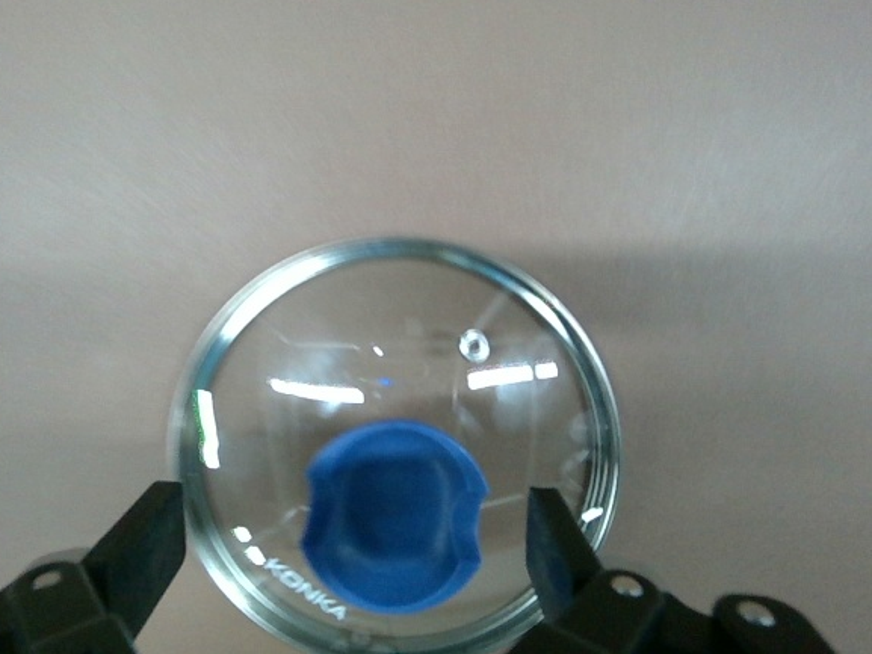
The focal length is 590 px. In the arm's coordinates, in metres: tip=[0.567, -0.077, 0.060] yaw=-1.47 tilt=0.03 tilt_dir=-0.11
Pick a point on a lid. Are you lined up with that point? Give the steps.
Lid: at (377, 399)
Going straight down, the gripper lands at: (358, 508)
Offset right in the image ≈ 0.005 m
Offset up in the image ≈ 0.020 m
Image right, in the arm's axes = (cos(yaw), sin(yaw)) = (cos(-1.47), sin(-1.47)) = (0.101, -0.995)
Image up, in the arm's axes = (-sin(yaw), cos(yaw)) = (0.995, 0.101)
Move = offset right * image right + offset up * image up = 0.005 * (0.101, -0.995) + 0.020 * (0.995, 0.101) = (0.020, -0.003) m
Target = tip + move = (0.567, -0.077) + (0.020, -0.003) = (0.587, -0.080) m
Distance to move = sqrt(0.020^2 + (-0.003)^2) = 0.02022 m
Lined up (within 0.02 m)? 0.02022 >= 0.02, so no
